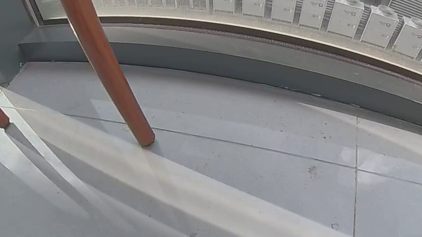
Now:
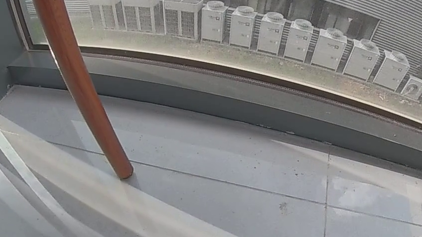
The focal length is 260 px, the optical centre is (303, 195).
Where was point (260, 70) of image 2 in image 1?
[283, 31]
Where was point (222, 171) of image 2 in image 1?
[248, 134]
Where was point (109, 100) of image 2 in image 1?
[126, 68]
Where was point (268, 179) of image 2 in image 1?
[296, 143]
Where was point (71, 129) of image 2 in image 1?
[87, 102]
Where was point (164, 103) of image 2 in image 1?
[183, 68]
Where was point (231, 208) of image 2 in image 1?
[259, 172]
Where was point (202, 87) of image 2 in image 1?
[223, 49]
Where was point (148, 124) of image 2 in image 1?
[168, 90]
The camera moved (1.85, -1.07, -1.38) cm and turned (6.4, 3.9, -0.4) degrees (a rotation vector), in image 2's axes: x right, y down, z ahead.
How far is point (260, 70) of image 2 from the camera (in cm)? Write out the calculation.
Same point in image 1: (283, 31)
Lens distortion: too large to triangulate
Estimated depth ≈ 46.4 cm
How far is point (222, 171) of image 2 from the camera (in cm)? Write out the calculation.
Same point in image 1: (248, 134)
Lens distortion: small
With the camera's turn undone = (248, 134) rotated by (-6.4, -3.9, 0.4) degrees = (231, 163)
Shift in x = 231 − 222 = 9 px, too small to triangulate
Estimated depth ≈ 40.0 cm
